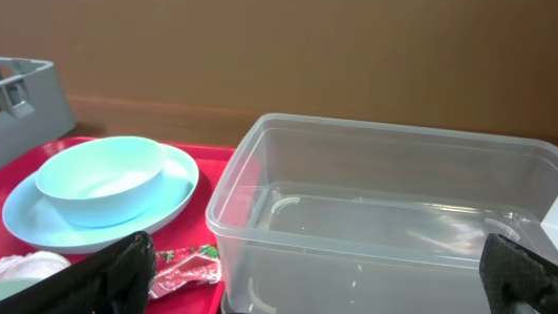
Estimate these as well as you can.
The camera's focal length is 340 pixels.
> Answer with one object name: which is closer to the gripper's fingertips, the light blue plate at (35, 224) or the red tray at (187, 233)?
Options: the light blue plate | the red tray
the red tray
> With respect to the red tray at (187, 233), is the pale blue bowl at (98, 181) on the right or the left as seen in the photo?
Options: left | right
left
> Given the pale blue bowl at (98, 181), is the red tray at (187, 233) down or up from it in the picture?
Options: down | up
down
